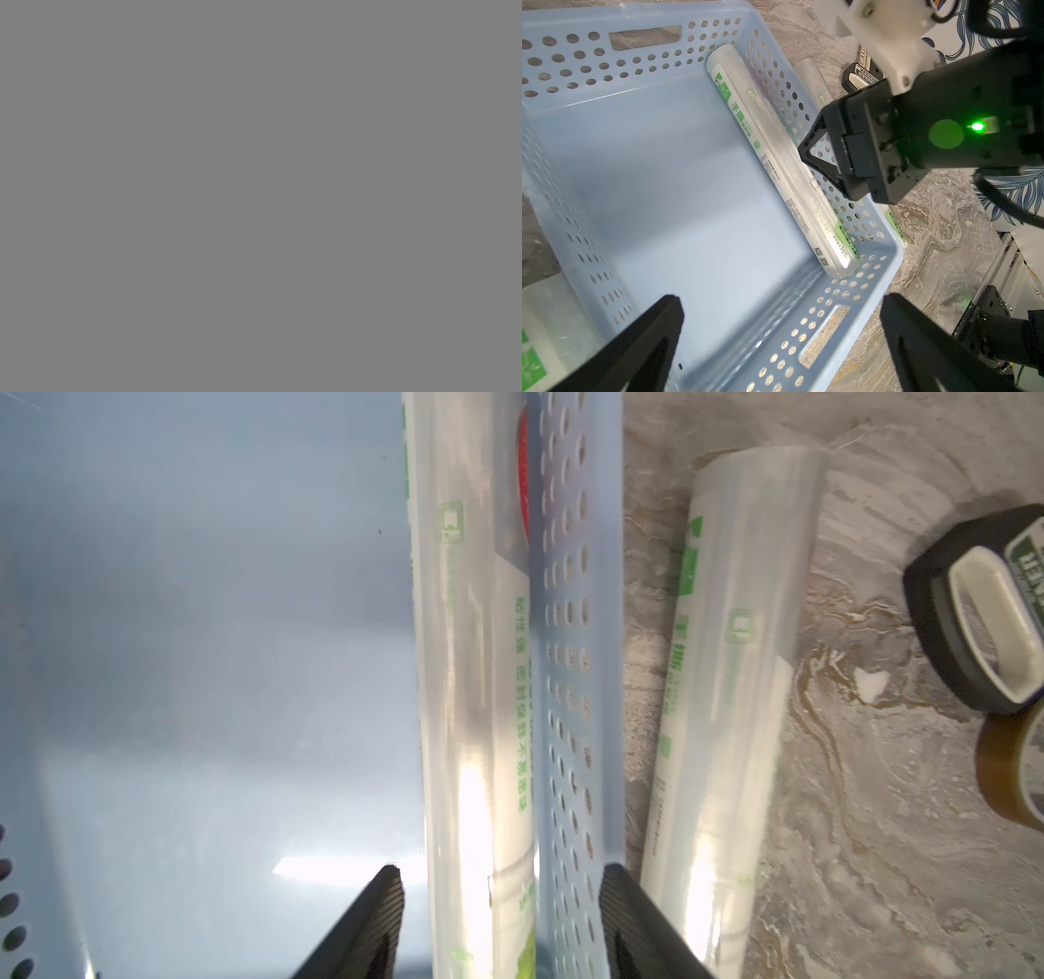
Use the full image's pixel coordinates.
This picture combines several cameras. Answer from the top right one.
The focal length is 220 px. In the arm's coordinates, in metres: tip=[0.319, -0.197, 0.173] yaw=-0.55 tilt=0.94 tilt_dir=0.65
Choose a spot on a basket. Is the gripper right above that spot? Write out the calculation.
Basket: at (558, 67)
Going straight down, the gripper lands at: (714, 291)
Error right in the image ≈ -0.161 m
Error up in the image ≈ 0.170 m
Image right, in the arm's axes = (cos(yaw), sin(yaw)) = (cos(-0.55), sin(-0.55)) = (0.853, -0.523)
Image up, in the arm's axes = (-sin(yaw), cos(yaw)) = (0.523, 0.853)
Move = error right × image right + error up × image up = -0.161 × (0.853, -0.523) + 0.170 × (0.523, 0.853) = (-0.048, 0.229) m
Goal = tip + move = (0.319, -0.197) + (-0.048, 0.229) = (0.271, 0.032) m
Distance to move = √((-0.048)² + 0.229²) = 0.234 m
Lined up (within 0.02 m)? 0.234 ≥ 0.02, so no
